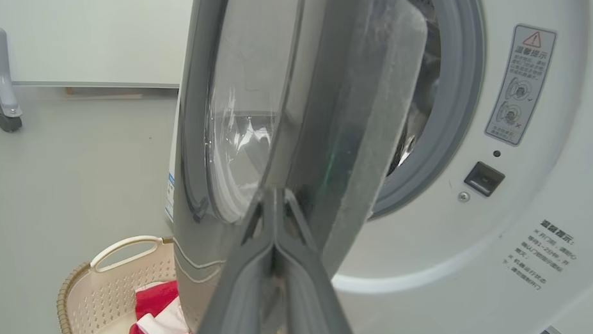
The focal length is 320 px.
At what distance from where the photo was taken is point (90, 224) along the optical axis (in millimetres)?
624

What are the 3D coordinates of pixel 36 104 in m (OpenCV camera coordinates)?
(-0.867, -0.213, 0.967)

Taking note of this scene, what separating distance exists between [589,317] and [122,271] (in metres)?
0.923

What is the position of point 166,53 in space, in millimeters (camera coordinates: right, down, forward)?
(-450, -392, 1077)

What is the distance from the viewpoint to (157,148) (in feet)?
3.206

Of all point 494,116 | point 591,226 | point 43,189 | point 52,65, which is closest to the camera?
point 591,226

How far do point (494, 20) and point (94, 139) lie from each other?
100.2cm

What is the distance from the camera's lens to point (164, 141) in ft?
3.374

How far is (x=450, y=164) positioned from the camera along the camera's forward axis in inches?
10.68

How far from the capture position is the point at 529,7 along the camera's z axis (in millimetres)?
230

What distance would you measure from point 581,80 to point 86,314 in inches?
21.58

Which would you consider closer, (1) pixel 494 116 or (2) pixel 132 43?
(1) pixel 494 116

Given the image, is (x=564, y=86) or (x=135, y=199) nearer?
(x=564, y=86)

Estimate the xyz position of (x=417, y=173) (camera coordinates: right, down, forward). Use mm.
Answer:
(104, 6, 288)

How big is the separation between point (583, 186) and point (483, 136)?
6.9cm

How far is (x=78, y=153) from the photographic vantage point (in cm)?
81.6

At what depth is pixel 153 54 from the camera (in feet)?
3.449

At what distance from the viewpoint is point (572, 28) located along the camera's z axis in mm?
216

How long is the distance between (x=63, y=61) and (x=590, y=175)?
3.799ft

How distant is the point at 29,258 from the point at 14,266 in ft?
0.086

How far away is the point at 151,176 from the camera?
84.0cm

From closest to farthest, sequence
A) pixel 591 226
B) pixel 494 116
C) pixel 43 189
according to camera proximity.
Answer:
pixel 591 226 < pixel 494 116 < pixel 43 189

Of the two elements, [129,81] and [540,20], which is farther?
[129,81]
